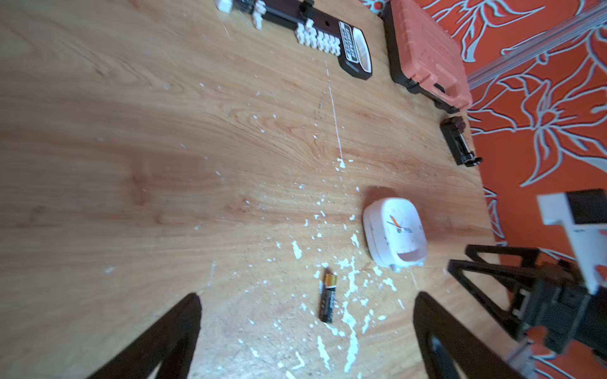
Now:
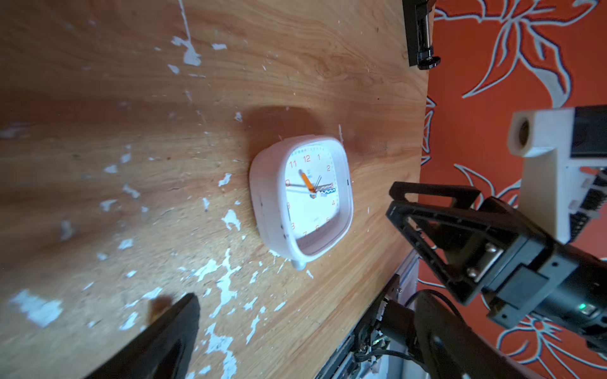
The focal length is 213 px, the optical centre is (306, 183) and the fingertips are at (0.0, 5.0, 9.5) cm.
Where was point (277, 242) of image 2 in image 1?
[382, 251]
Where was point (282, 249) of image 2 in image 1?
[385, 255]
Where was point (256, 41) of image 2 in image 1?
[363, 157]
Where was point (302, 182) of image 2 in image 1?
[392, 222]
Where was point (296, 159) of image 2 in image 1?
[387, 208]
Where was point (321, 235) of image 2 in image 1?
[407, 256]
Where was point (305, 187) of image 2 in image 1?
[394, 225]
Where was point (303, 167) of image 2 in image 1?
[391, 214]
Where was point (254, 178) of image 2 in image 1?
[366, 217]
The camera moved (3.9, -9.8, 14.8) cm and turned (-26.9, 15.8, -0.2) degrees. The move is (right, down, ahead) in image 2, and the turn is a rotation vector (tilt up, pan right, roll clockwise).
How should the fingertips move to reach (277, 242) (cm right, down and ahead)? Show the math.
In image 1: (382, 251)
Lens distortion: small
With the camera's turn undone = (382, 251) rotated by (26.9, -15.8, 0.2) degrees = (318, 147)
Disparity in y = 147 - 242 = -95 px
Pixels from centre = 147 - 183 = -36 px
Depth = (focal length · move down - pixels from centre · move ahead) / disparity = (213 · (-9.8) - (-36) · 14.8) / (-95) = (-2087.4 - (-532.8)) / (-95) = -1554.6 / (-95) = 16.4 cm
Right of the camera ≈ -2.3 cm
Down from the camera ≈ 4.3 cm
Offset = (right, down, depth) - fingertips = (-2.3, 4.3, 16.4) - (0.0, 5.0, 9.5) = (-2.3, -0.7, 6.9) cm
Between the fingers? no
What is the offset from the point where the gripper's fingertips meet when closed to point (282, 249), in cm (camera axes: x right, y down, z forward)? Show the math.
In image 1: (385, 255)
Lens distortion: small
With the camera's turn undone = (385, 255) rotated by (26.9, -15.8, 0.2) degrees = (320, 151)
Disparity in y = 151 - 249 = -98 px
Pixels from centre = 151 - 183 = -32 px
Depth = (focal length · move down - pixels from centre · move ahead) / disparity = (213 · (-9.8) - (-32) · 14.8) / (-98) = (-2087.4 - (-473.6)) / (-98) = -1613.8 / (-98) = 16.5 cm
Right of the camera ≈ -1.9 cm
Down from the camera ≈ 4.8 cm
Offset = (right, down, depth) - fingertips = (-1.9, 4.8, 16.5) - (0.0, 5.0, 9.5) = (-1.9, -0.2, 7.0) cm
Between the fingers? no
